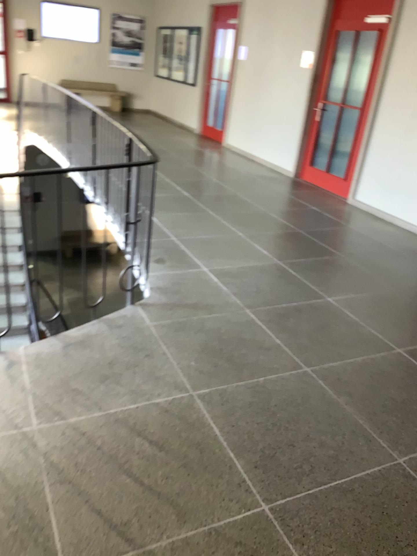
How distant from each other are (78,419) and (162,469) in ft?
1.50

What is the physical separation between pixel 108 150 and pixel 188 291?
5.91 feet

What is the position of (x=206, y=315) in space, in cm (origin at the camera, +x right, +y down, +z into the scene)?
(-2, 25, 302)

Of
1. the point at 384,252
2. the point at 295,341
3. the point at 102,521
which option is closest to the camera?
the point at 102,521

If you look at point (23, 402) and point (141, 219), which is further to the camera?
point (141, 219)

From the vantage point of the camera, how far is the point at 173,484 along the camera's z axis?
1785 millimetres

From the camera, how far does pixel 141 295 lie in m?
3.15

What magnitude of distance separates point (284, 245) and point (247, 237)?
1.19 feet

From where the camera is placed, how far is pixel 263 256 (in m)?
4.06

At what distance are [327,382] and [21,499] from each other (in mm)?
1561

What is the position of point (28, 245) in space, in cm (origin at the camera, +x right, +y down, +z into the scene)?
(-90, -15, 233)

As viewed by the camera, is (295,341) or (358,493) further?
(295,341)

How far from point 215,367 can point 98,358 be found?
2.04 feet

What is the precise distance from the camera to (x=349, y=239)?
4723 millimetres

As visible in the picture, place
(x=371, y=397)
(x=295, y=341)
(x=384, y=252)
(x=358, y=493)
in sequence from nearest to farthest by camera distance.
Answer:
1. (x=358, y=493)
2. (x=371, y=397)
3. (x=295, y=341)
4. (x=384, y=252)

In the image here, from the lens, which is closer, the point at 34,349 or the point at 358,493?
the point at 358,493

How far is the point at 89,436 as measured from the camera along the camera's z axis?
1.96 m

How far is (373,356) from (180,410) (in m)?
1.27

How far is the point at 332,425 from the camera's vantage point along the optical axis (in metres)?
2.19

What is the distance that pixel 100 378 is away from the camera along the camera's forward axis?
2318mm

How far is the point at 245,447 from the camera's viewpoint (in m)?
2.00

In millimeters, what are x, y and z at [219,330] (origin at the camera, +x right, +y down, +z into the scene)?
(61, 328, 2859)

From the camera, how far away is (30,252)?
92.1 inches
